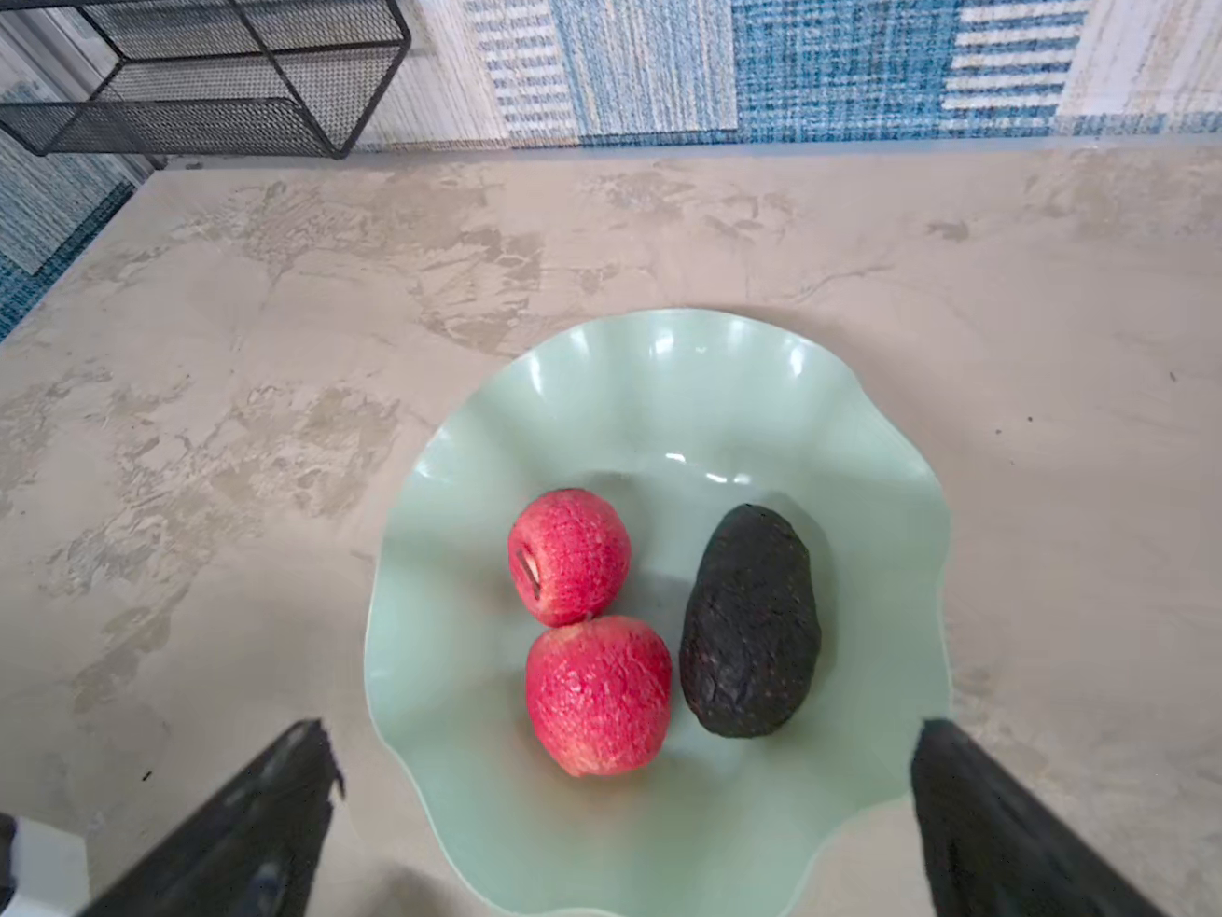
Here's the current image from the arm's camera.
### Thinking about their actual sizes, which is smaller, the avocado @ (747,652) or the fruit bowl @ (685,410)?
The avocado

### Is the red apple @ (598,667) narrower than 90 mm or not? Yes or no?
Yes

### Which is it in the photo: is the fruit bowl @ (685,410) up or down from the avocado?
Up

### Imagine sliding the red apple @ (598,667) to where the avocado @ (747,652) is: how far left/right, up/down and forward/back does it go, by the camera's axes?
55 mm to the right, 7 mm up and 6 mm back

